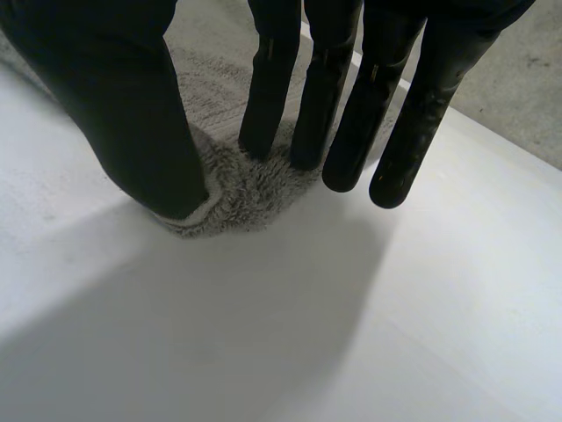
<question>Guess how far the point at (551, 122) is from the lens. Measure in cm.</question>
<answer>51.4 centimetres</answer>
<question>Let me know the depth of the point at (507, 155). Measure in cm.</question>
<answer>50.4 centimetres</answer>
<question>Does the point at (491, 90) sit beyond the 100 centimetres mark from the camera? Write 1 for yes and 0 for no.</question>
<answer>0</answer>
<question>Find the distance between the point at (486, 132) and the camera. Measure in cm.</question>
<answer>53.9 centimetres</answer>
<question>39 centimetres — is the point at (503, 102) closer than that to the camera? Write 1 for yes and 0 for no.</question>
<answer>0</answer>
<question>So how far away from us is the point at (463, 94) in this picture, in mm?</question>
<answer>553 millimetres</answer>
